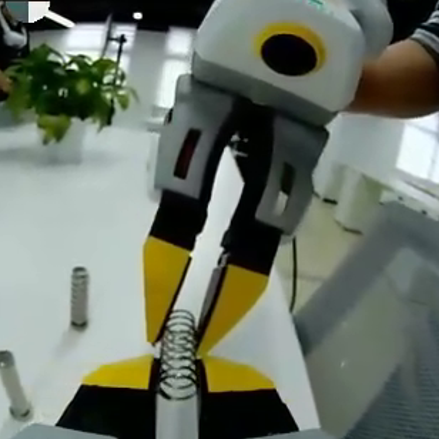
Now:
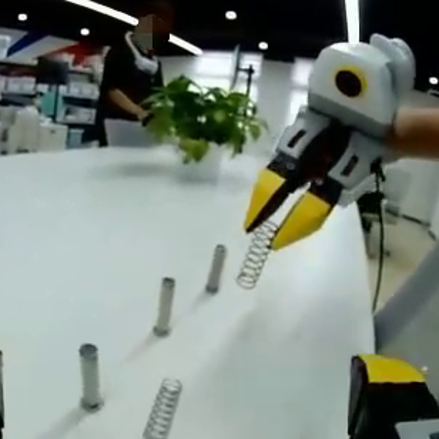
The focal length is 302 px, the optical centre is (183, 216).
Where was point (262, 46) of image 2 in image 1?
[137, 16]
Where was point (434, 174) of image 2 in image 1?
hidden
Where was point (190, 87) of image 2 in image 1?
[50, 56]
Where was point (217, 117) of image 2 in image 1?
[79, 88]
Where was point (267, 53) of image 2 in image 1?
[141, 23]
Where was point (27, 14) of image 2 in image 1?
out of view
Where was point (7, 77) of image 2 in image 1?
out of view
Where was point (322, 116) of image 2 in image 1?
moved
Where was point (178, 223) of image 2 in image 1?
[35, 222]
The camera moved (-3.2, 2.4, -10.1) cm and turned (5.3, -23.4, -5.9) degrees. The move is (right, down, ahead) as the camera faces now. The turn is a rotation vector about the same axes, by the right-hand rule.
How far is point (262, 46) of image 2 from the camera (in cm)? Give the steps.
Same point in image 1: (137, 16)
Lens distortion: too large to triangulate
Depth ≈ 432.1 cm
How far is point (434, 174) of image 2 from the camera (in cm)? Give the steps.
Same point in image 1: hidden, so can't triangulate
Depth ≈ 336.7 cm
